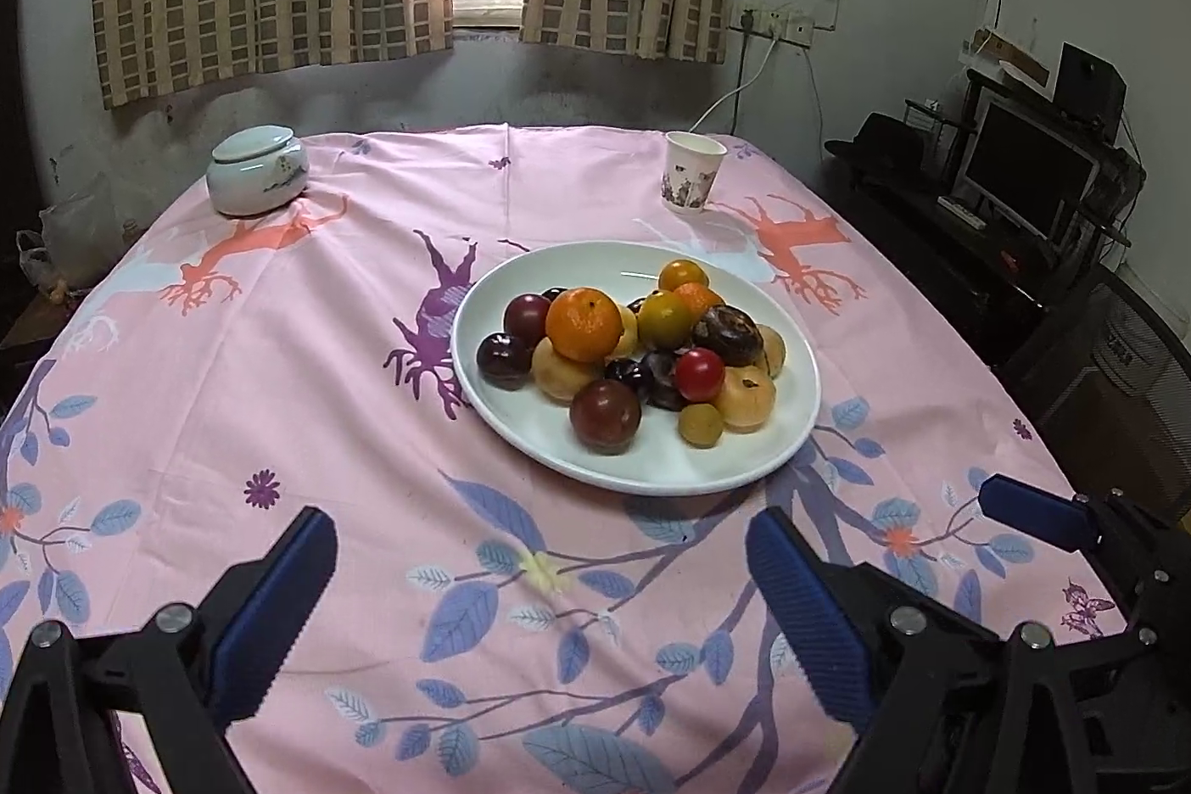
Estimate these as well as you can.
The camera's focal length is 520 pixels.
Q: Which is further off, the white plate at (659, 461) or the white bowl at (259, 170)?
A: The white bowl is the more distant one.
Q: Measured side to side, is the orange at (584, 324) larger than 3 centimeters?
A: Yes.
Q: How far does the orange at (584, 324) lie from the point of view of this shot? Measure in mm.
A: It's 301 millimeters away.
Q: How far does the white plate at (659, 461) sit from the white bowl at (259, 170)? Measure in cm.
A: Roughly 53.4 centimeters in a straight line.
